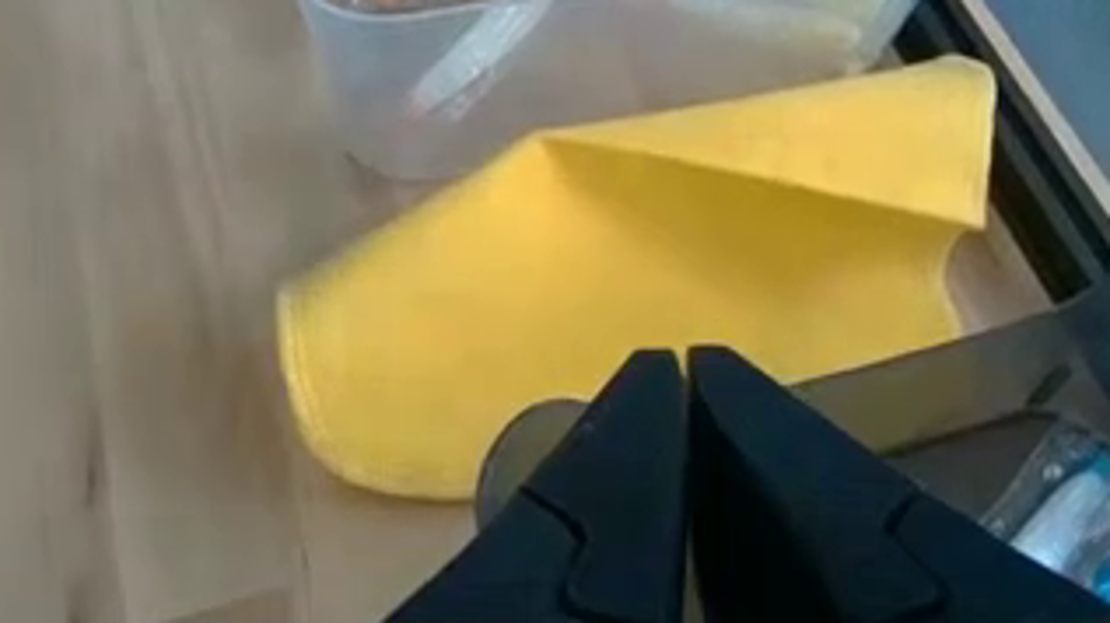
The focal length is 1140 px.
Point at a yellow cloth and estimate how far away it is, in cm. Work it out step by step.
Location: (751, 222)
Endpoints: (293, 384), (985, 157)
Span in pixels = sqrt((985 - 293)^2 + (384 - 157)^2) = 728 px
Real span: about 20.1 cm
Distance = focal length * real span / span in pixels = 1140 * 20.1 / 728 = 31.5 cm
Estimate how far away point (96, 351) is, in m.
0.31
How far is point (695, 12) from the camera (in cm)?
35.5
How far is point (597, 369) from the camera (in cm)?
31.3
